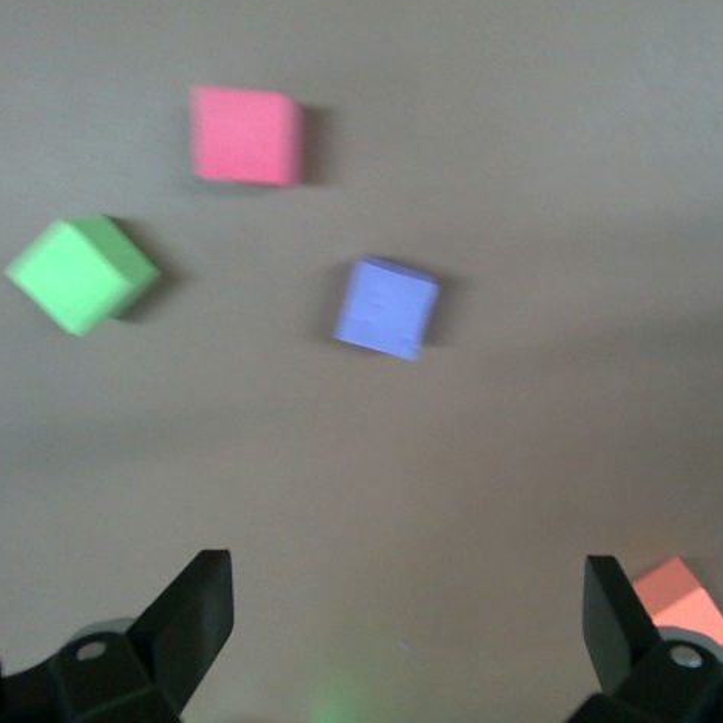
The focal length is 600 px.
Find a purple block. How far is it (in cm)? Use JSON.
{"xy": [391, 297], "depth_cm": 44.5}
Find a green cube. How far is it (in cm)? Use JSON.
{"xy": [82, 271], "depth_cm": 42.7}
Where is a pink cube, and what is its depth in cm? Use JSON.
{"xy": [244, 128], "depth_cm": 40.9}
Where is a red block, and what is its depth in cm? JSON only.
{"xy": [674, 595], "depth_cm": 55.4}
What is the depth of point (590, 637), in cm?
14.5
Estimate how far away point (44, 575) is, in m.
0.559
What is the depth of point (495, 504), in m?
0.567
